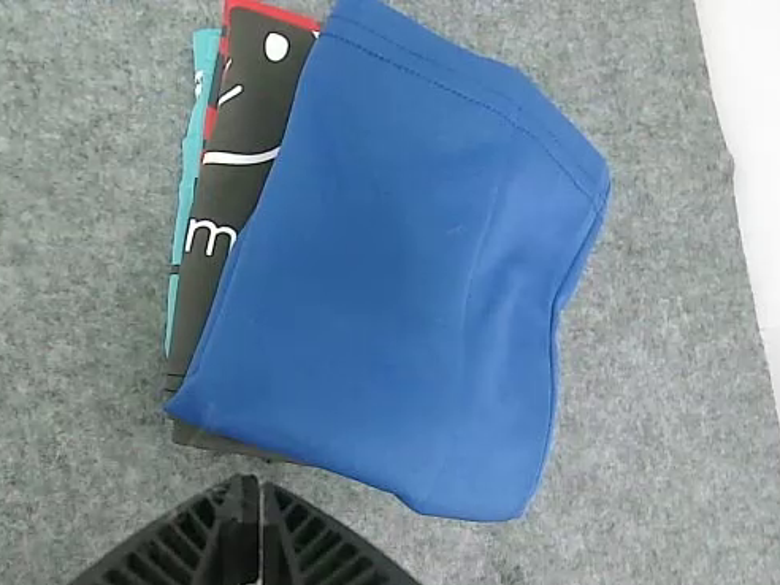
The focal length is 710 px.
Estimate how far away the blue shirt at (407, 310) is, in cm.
26.7
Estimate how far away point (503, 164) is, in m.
0.271
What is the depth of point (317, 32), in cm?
28.6
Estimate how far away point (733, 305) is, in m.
0.413
